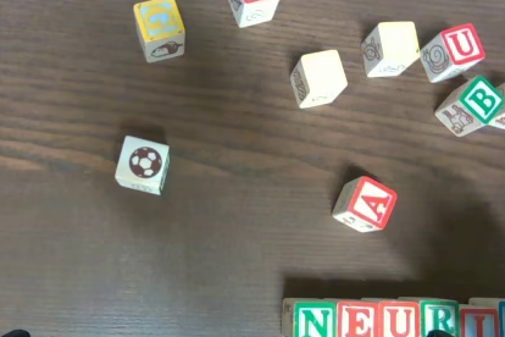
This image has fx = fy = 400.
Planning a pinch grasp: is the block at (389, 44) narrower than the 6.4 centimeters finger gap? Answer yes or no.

yes

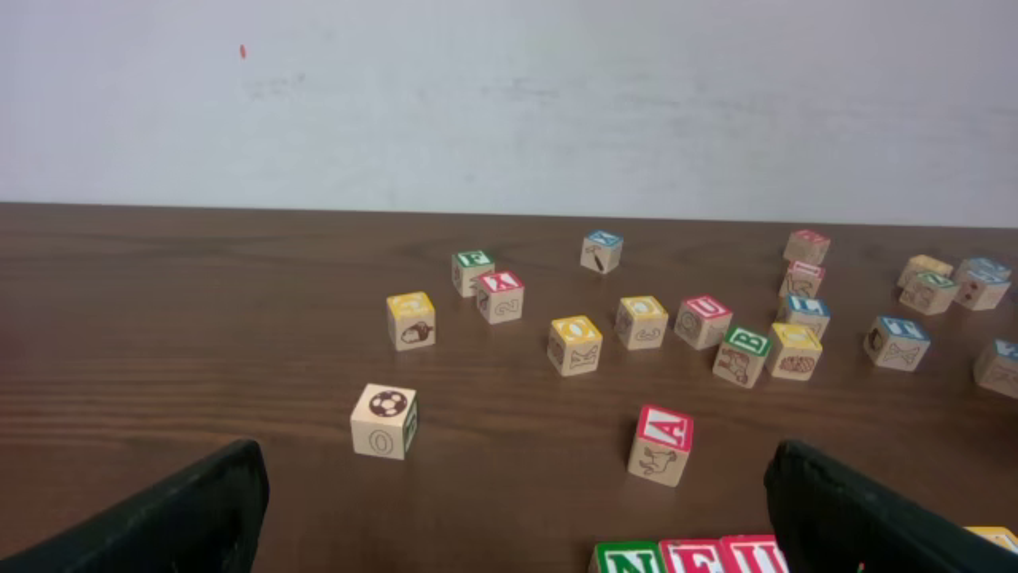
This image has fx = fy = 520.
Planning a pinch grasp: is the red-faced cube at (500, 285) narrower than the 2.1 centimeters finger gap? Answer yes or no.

no

